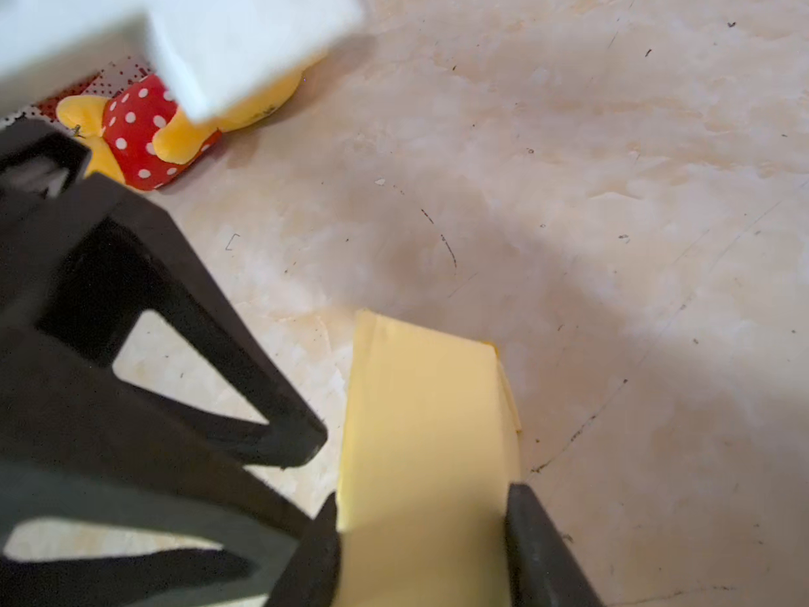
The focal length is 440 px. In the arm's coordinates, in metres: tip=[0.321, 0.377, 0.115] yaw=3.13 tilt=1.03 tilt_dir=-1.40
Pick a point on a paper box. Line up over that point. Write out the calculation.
Paper box: pixel (426, 423)
Spot straight below the gripper: (419, 520)
Error right in the picture: about 0.004 m
Error up in the picture: about 0.018 m
Picture right, in the arm's axes = (cos(yaw), sin(yaw)) = (cos(3.13), sin(3.13)) = (-1.000, 0.012)
Picture up, in the arm's axes = (-sin(yaw), cos(yaw)) = (-0.012, -1.000)
Move = error right * picture right + error up * picture up = 0.004 * (-1.000, 0.012) + 0.018 * (-0.012, -1.000) = (-0.004, -0.018) m
New position = tip + move = (0.321, 0.377) + (-0.004, -0.018) = (0.317, 0.359) m
Length of the move = sqrt((-0.004)^2 + (-0.018)^2) = 0.018 m
Lined up before moving (within 0.02 m)? 0.018 < 0.02, so yes
